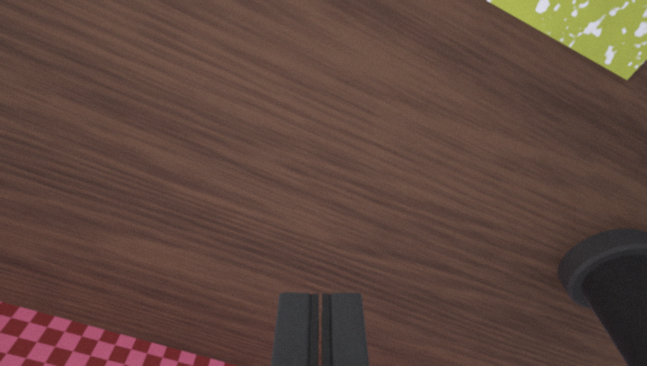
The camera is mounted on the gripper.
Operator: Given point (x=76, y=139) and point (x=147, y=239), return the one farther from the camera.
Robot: Point (x=147, y=239)
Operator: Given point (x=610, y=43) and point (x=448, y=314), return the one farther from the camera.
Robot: Point (x=448, y=314)
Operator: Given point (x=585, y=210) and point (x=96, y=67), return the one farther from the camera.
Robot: Point (x=585, y=210)
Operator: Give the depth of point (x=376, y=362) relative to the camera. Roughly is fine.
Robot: 490 mm
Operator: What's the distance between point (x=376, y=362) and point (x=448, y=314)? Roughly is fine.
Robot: 121 mm
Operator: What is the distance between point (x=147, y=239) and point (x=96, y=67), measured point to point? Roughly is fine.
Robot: 167 mm
